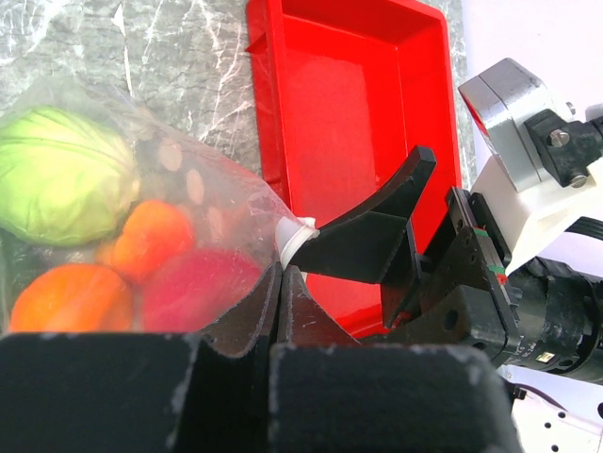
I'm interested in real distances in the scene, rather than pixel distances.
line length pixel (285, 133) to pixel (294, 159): 2.5 centimeters
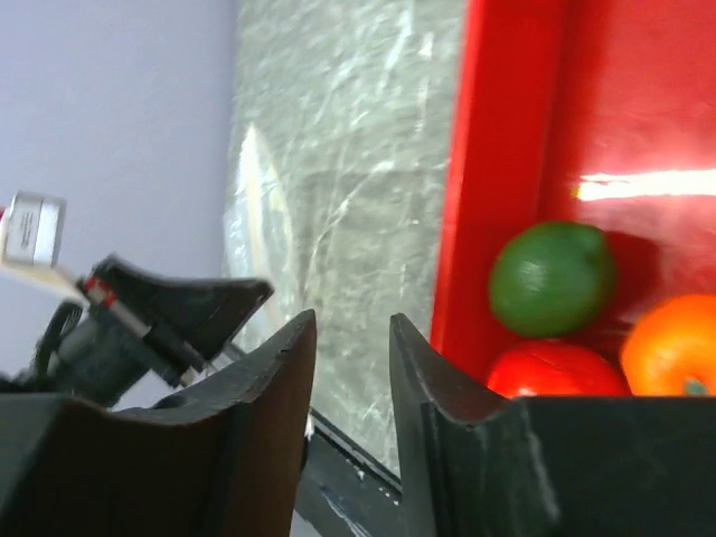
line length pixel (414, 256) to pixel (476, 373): 14.3 centimeters
